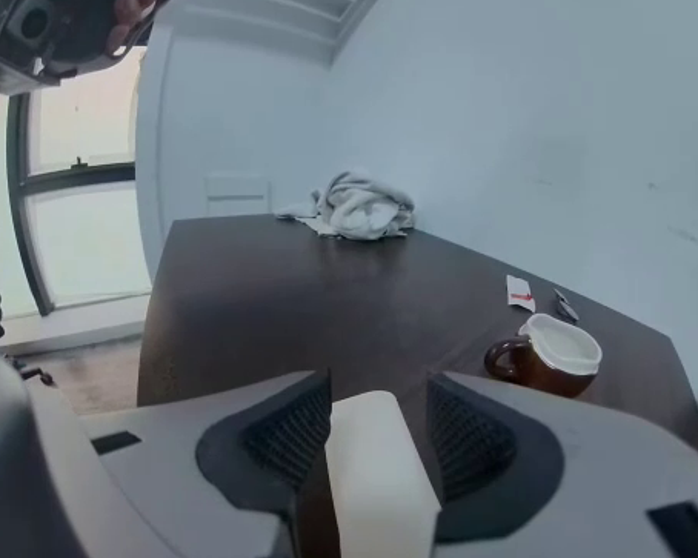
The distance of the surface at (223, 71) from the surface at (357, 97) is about seventy-six centimetres.
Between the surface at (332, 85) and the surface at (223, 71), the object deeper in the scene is the surface at (332, 85).
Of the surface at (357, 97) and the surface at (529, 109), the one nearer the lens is the surface at (529, 109).
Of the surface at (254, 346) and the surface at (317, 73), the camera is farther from the surface at (317, 73).
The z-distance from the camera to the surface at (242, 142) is one hundred fourteen centimetres.
